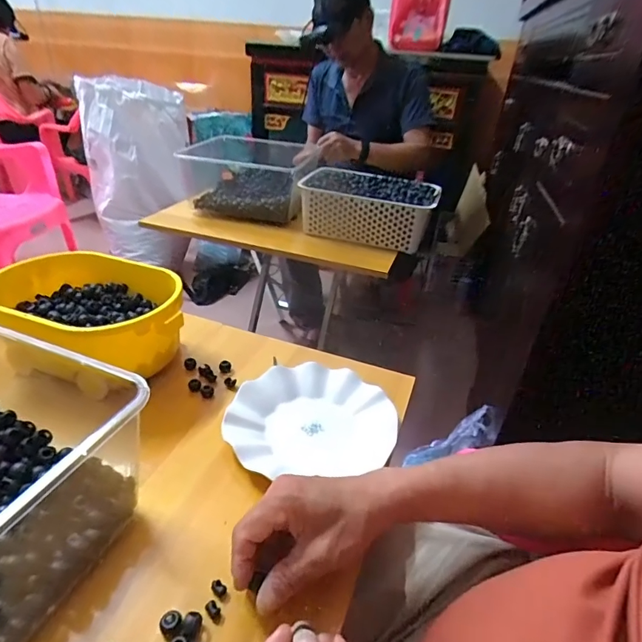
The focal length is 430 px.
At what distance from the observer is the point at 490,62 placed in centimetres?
176.5

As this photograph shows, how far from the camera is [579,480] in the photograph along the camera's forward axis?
381mm

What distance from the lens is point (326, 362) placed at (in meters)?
0.62

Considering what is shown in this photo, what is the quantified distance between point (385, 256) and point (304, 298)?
56.1cm

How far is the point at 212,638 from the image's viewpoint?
1.049 ft

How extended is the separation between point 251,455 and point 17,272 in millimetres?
411

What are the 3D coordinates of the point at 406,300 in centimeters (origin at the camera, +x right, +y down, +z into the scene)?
(32.7, -7.8, 166.6)

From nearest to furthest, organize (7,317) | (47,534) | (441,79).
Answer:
(47,534) → (7,317) → (441,79)

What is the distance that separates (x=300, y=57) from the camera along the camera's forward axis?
1.72 metres

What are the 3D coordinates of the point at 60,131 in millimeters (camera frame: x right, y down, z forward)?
(-1309, -952, 2189)

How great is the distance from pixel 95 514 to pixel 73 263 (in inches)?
15.34

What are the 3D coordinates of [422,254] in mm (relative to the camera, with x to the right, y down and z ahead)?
(443, -291, 1908)

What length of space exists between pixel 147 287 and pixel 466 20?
210.8 centimetres

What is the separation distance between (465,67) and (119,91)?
1.31 meters

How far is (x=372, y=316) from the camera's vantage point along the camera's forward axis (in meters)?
1.63

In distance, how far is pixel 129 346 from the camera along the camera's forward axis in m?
0.49

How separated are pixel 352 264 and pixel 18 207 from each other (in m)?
1.52

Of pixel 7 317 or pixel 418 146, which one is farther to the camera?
pixel 418 146

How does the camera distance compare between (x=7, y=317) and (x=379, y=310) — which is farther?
(x=379, y=310)

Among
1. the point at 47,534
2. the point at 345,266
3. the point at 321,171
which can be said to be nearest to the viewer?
the point at 47,534

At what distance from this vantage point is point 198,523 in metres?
0.40

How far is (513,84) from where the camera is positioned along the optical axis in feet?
5.20

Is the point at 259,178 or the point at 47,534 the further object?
the point at 259,178
